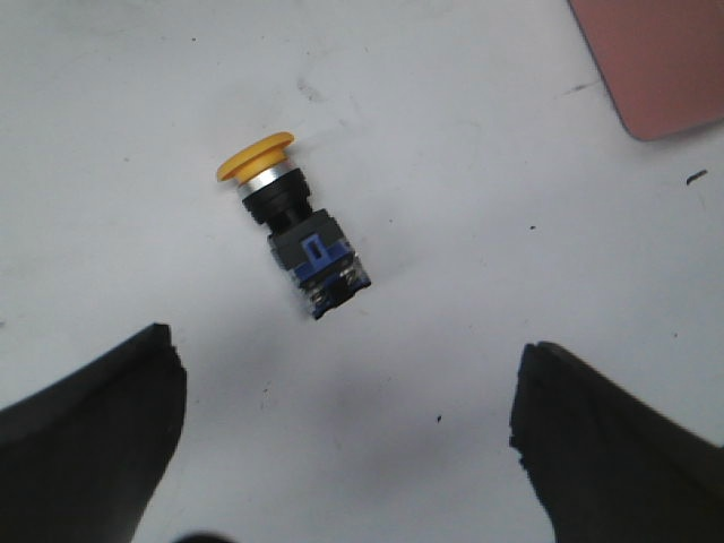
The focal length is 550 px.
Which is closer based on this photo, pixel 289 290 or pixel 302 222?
pixel 302 222

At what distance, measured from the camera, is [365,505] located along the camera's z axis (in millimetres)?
258

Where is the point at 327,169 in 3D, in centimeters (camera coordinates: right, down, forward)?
(-1.7, -3.8, 27.4)

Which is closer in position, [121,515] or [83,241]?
[121,515]

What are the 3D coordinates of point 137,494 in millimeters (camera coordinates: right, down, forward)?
(-39, 43, 96)

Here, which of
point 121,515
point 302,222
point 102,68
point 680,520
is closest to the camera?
point 680,520

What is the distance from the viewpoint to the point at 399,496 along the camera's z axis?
262mm

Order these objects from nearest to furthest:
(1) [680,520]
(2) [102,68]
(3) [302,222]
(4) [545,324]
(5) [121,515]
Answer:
(1) [680,520]
(5) [121,515]
(3) [302,222]
(2) [102,68]
(4) [545,324]

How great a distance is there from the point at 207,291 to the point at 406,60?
0.502ft

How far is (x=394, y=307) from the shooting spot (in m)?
0.271

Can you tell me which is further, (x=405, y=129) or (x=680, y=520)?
(x=405, y=129)

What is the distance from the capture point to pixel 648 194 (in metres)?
0.302

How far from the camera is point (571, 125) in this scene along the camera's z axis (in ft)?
0.979

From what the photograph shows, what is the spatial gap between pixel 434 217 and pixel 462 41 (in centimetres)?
9.6

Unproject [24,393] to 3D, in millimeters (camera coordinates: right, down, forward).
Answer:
(-144, 62, 238)

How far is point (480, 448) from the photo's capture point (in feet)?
0.889

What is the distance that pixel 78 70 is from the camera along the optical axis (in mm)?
258

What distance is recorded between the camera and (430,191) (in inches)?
11.08

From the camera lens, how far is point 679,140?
1.010 feet

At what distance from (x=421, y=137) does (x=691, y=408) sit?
0.201m

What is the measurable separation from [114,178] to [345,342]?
0.428 ft

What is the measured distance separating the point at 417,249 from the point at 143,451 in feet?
0.637

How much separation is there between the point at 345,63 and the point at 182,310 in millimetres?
145
